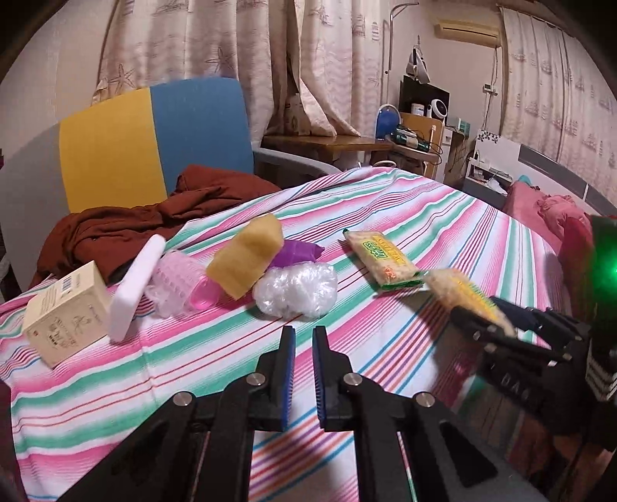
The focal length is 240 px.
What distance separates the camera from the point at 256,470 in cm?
9.7

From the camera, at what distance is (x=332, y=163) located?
0.907 m

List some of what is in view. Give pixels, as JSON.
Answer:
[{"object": "clear plastic wad", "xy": [295, 290]}]

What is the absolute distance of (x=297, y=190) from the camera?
38.6 cm

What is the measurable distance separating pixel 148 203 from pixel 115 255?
617mm

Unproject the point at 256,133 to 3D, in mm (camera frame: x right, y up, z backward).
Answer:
(-228, 664, -1001)

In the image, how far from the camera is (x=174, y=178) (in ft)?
2.350

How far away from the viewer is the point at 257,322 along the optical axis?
19.1cm

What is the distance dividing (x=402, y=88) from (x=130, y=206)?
7.832ft

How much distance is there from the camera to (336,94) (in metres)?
1.087

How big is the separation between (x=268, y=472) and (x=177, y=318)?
146 mm

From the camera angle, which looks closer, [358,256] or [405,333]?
[405,333]

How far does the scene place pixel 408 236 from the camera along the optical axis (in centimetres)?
31.5

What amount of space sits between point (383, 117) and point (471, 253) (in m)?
1.784

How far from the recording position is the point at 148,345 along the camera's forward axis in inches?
6.24

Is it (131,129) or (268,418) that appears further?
(131,129)

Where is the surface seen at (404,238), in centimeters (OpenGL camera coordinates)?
(14.3, 4.5, -31.1)

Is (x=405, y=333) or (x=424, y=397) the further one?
(x=405, y=333)
